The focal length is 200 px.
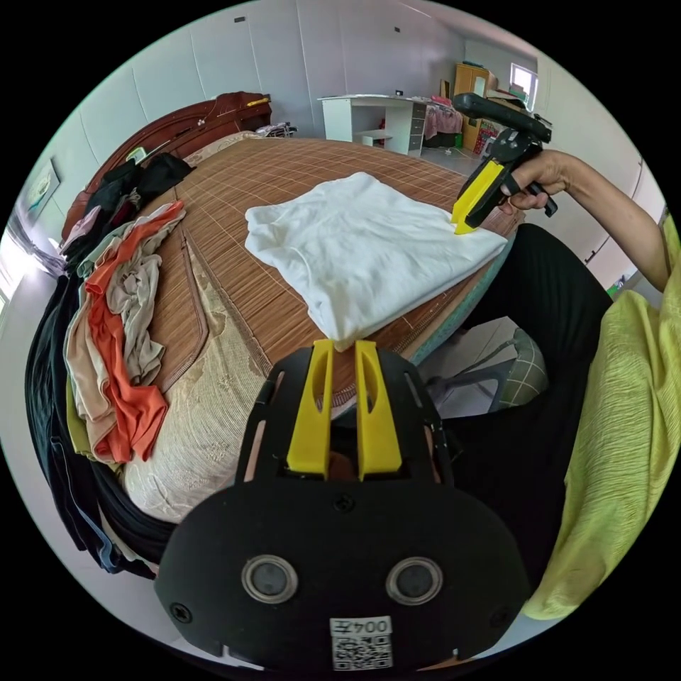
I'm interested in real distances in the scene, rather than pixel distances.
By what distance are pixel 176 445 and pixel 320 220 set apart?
456 mm

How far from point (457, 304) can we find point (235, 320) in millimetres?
348

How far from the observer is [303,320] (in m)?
0.26

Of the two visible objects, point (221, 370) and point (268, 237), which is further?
point (268, 237)

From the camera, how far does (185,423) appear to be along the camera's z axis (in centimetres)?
19.8

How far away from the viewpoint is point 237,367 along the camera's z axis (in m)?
0.23

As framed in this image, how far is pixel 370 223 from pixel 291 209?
0.641 feet

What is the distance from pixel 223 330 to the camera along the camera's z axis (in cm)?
28.8

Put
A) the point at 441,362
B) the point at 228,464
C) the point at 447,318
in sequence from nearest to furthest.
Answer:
1. the point at 228,464
2. the point at 447,318
3. the point at 441,362

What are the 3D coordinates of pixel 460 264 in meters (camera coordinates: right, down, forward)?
(0.166, -0.118, 0.243)

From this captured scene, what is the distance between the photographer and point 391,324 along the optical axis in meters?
0.24

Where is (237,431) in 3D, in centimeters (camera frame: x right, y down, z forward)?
(-12.0, 9.6, 19.8)

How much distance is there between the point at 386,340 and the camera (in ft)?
0.78

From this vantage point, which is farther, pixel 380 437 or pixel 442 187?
pixel 442 187

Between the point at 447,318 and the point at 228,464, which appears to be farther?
the point at 447,318

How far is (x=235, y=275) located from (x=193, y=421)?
0.907 ft

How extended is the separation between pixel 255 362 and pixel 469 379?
1.941ft

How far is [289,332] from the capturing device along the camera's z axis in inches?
9.90

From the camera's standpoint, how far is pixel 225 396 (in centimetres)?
21.0

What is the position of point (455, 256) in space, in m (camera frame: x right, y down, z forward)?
(0.165, -0.133, 0.251)

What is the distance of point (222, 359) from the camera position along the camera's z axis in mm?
248

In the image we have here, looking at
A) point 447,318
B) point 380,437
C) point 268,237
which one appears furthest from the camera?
point 268,237

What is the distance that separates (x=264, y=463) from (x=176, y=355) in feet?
1.14
